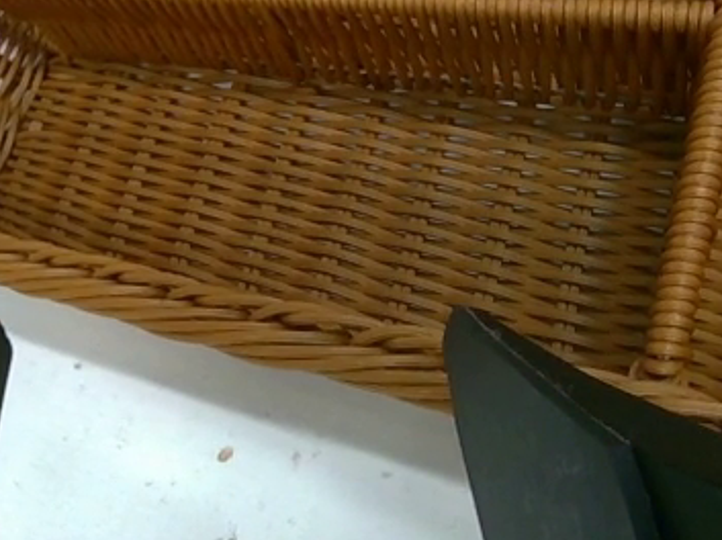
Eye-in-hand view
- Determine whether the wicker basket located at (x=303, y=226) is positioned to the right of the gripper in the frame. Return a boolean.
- True
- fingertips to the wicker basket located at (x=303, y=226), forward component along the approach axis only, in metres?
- 0.091 metres
